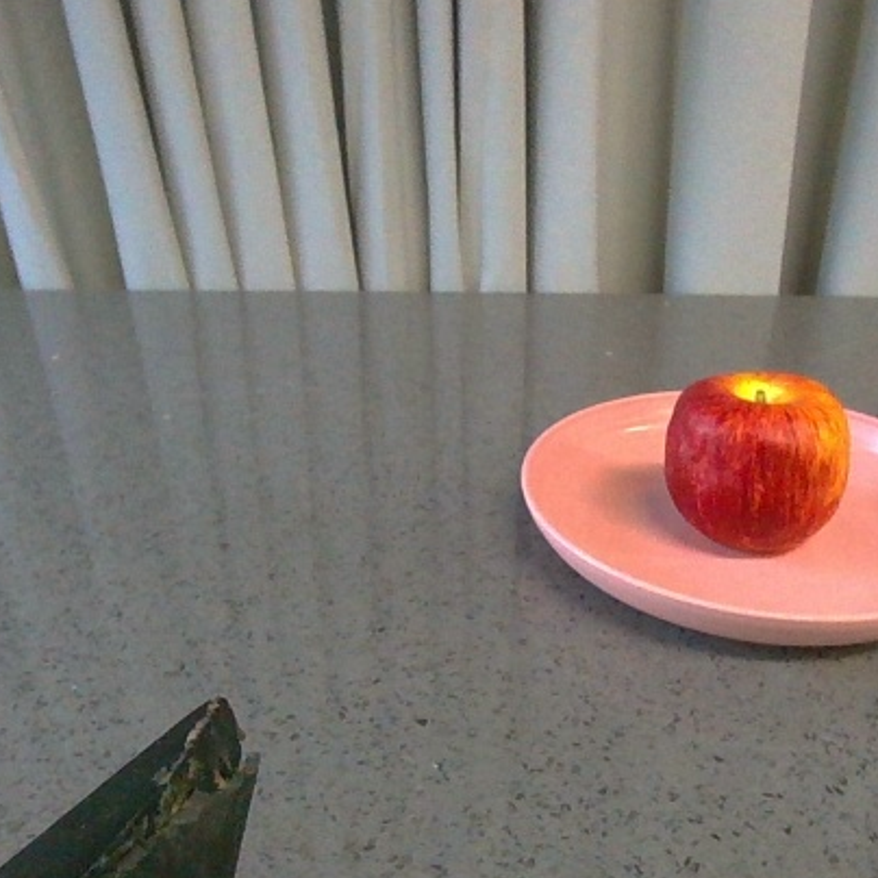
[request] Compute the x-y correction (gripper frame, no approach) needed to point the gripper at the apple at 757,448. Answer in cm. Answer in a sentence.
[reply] The alignment correction needed for the apple at 757,448 in the gripper frame is 8.1 centimetres to the right and 6.2 centimetres down.
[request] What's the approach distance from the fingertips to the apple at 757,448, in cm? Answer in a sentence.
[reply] For the fingertips to be even with the apple at 757,448, the arm must advance 20.7 centimetres.
